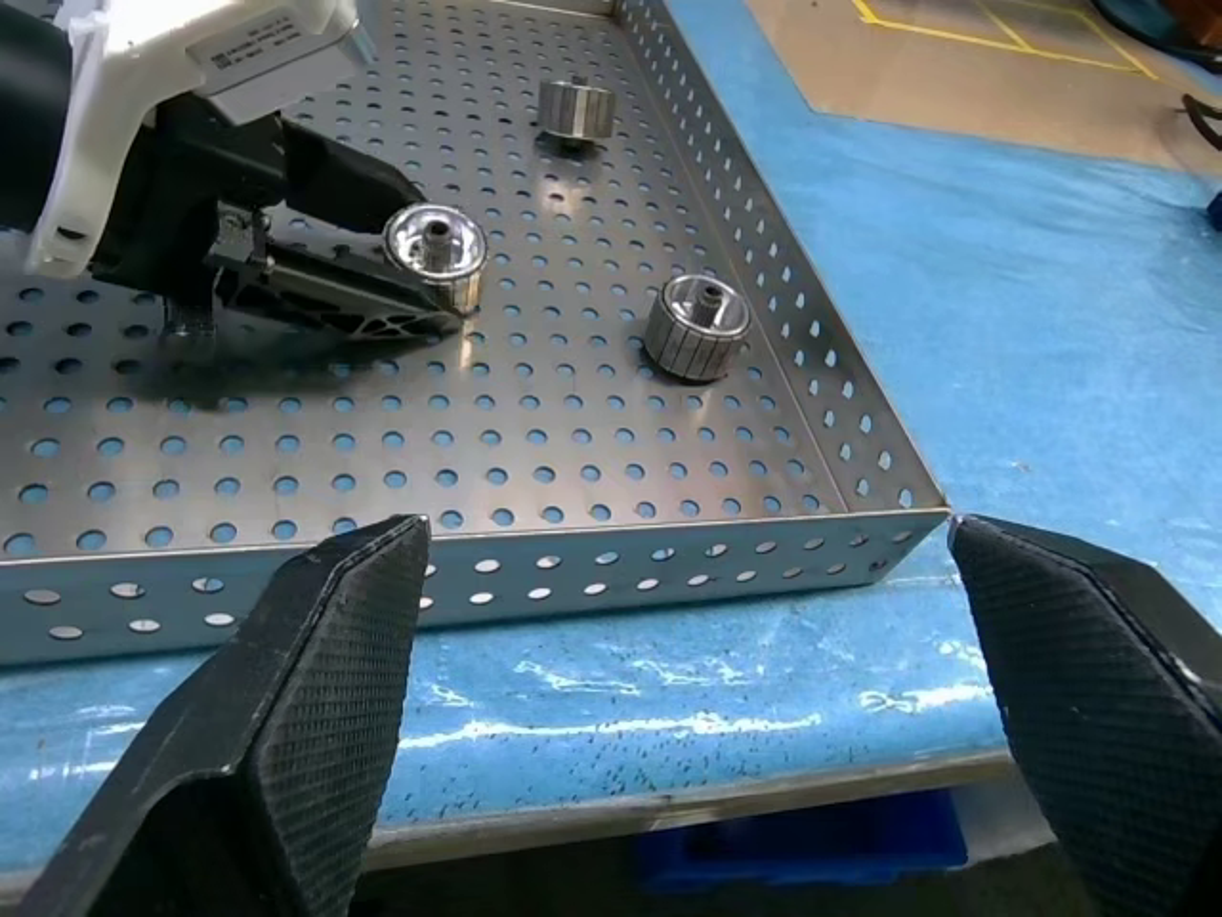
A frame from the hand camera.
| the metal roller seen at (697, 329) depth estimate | 25.2 cm |
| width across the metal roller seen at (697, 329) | 3.3 cm |
